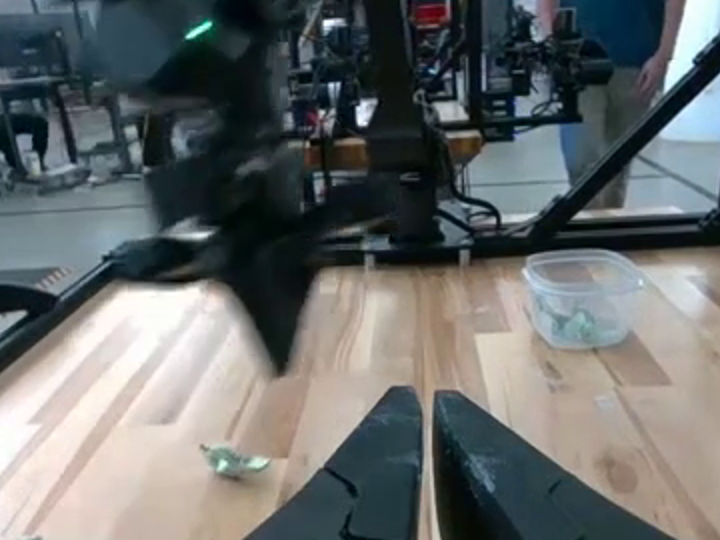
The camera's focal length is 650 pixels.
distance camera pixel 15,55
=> It's 423.9 cm away.
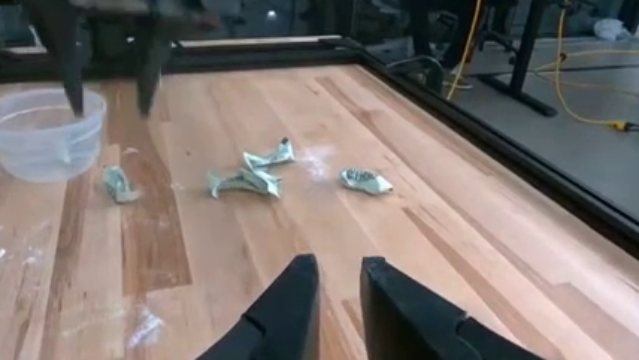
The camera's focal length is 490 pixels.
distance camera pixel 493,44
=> It's 384.2 cm away.
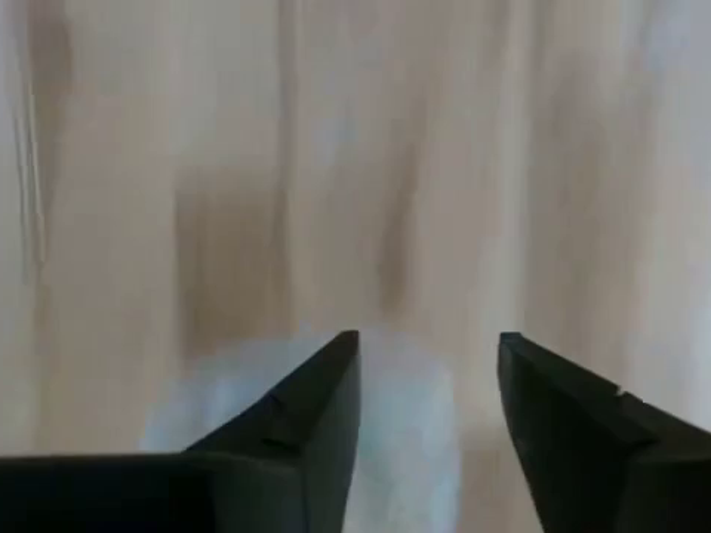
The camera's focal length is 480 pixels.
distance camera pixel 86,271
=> It's 17.9 cm away.
